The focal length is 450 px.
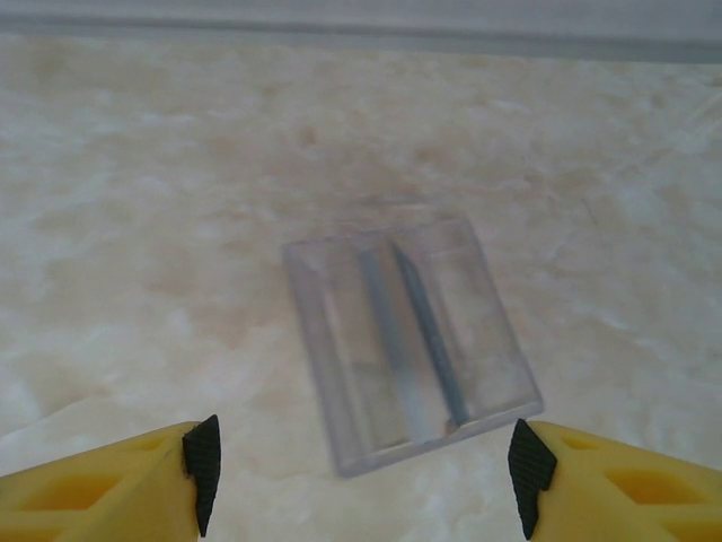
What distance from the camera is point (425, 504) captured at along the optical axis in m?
0.225

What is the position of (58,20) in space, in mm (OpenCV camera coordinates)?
(-221, -186, 321)

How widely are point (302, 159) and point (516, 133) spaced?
15.3 centimetres

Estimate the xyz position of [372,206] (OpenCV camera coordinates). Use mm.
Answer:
(7, -45, 285)

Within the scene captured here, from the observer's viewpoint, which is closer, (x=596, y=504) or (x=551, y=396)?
(x=596, y=504)

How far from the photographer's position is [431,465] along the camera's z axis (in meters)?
0.232

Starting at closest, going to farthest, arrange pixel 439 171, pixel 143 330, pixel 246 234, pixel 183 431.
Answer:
1. pixel 183 431
2. pixel 143 330
3. pixel 246 234
4. pixel 439 171

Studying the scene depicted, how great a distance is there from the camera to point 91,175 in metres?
0.277

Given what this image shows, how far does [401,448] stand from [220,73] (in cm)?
27.6

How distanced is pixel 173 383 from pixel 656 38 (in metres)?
0.453

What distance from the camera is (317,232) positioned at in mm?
275

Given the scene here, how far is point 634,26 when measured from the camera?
365 millimetres

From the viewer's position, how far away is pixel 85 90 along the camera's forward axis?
300 millimetres

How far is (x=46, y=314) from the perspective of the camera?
0.244 m

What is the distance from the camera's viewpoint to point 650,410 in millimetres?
252

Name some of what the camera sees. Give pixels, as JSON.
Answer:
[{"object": "clear box", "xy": [412, 339]}]

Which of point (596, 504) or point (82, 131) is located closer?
point (596, 504)

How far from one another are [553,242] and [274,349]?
0.616 feet
